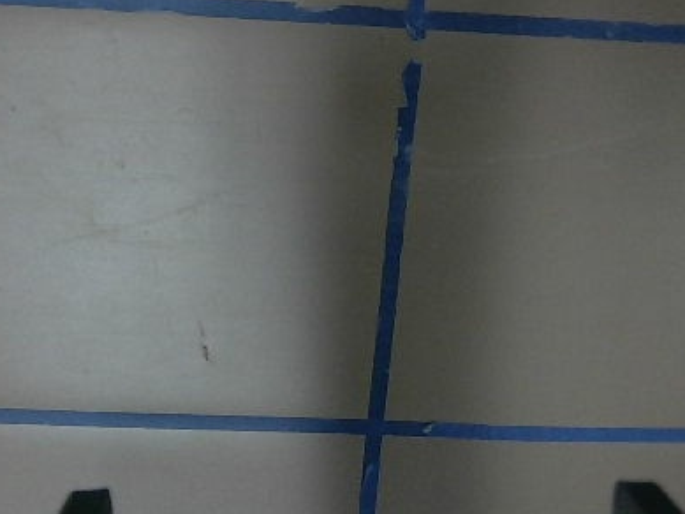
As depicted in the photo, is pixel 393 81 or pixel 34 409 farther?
pixel 34 409

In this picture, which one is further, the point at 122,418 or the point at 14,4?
the point at 122,418

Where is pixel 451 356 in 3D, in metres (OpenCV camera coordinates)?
(0.064, 0.058, 0.488)

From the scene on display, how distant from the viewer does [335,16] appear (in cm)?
41.9

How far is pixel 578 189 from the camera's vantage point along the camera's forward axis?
1.517 feet

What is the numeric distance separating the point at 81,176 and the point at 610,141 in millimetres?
289

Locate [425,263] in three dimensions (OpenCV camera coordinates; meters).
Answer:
(0.047, 0.003, 0.468)

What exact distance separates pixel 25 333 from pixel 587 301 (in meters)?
0.323

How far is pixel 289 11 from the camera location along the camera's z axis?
41.6 cm

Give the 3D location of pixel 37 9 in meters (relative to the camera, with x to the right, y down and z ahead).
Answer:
(-0.156, -0.127, 0.404)

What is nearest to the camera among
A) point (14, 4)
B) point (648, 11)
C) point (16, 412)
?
point (14, 4)

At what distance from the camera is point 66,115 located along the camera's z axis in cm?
42.2

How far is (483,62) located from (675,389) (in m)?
0.233

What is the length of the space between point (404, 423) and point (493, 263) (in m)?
0.111

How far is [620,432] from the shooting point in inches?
20.23

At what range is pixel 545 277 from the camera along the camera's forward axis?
1.565 feet

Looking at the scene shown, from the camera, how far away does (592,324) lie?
49.0 cm

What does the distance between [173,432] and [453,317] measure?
178mm

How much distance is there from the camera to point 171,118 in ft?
1.404

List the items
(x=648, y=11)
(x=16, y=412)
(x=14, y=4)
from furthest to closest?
(x=16, y=412) > (x=648, y=11) > (x=14, y=4)

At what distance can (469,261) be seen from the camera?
1.541 ft

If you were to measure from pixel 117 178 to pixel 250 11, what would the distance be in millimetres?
115
